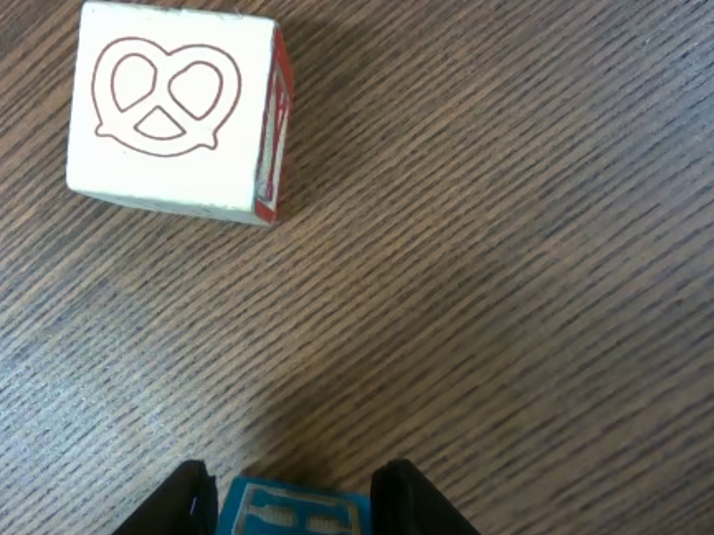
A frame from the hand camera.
Which direction along each gripper axis, and how far, to get the fingertips on the pale pretzel-marked cube at pixel (184, 73) (metres)? Reply in plain English.
Answer:
Should be 0.017 m to the left, 0.067 m up and 0.017 m forward.
